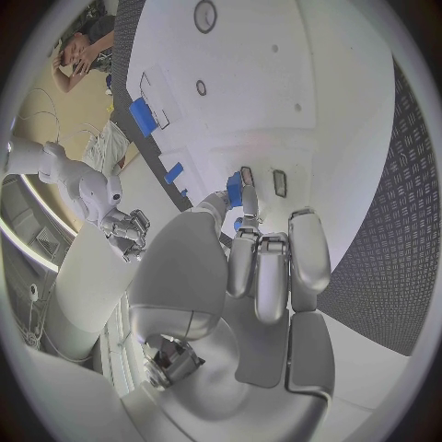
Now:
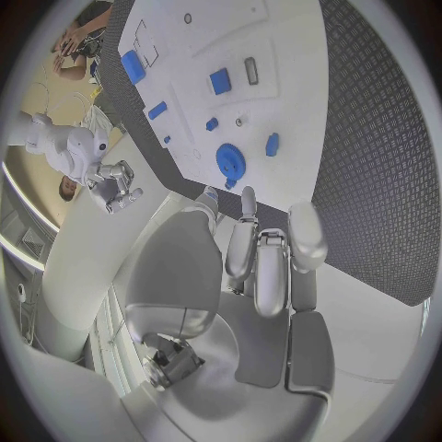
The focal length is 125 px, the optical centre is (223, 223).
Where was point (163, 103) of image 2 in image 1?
[179, 165]
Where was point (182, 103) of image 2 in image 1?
[199, 171]
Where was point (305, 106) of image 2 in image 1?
[331, 227]
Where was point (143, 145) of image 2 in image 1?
[159, 178]
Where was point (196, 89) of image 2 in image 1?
[214, 168]
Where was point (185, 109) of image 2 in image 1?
[203, 176]
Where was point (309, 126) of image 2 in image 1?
[332, 242]
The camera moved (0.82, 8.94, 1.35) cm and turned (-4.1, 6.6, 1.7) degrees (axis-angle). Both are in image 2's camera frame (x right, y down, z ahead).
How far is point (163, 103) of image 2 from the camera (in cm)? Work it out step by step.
Match in image 1: (179, 165)
Lens distortion: too large to triangulate
Estimated depth ~ 18.3 cm
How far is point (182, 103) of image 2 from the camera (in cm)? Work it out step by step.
Match in image 1: (199, 171)
Lens distortion: too large to triangulate
Estimated depth ~ 18.1 cm
